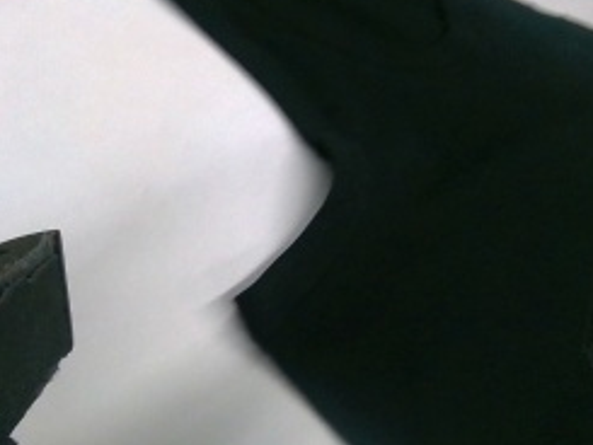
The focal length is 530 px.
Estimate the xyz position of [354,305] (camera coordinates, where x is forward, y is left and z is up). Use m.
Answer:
(0.188, -0.021, -0.030)

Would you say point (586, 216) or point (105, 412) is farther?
point (586, 216)

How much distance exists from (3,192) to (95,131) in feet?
0.140

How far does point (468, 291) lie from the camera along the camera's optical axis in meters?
0.206

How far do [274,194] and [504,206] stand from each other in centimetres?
10.5

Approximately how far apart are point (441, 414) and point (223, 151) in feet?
0.422

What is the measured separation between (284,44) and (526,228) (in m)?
0.144

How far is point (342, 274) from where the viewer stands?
19.3 cm

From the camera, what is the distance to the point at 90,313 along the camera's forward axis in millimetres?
165

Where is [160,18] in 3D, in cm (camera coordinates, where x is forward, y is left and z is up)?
(25.4, 6.7, 10.1)

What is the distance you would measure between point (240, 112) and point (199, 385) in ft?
0.400

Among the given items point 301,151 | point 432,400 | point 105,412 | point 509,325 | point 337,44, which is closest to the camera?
point 105,412

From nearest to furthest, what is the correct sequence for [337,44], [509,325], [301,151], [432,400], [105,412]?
[105,412], [432,400], [509,325], [301,151], [337,44]

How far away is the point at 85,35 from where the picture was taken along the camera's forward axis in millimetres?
234

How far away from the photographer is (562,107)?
293mm

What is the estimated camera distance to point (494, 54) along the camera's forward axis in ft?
1.005

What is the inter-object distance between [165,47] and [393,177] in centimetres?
12.2

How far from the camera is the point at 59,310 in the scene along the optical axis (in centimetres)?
8.5

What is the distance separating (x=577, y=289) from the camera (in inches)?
8.77

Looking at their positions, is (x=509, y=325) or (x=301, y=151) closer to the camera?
(x=509, y=325)

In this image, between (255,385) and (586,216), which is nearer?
(255,385)

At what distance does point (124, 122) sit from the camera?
212mm

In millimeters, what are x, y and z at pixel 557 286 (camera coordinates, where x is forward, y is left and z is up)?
(220, -108, -26)
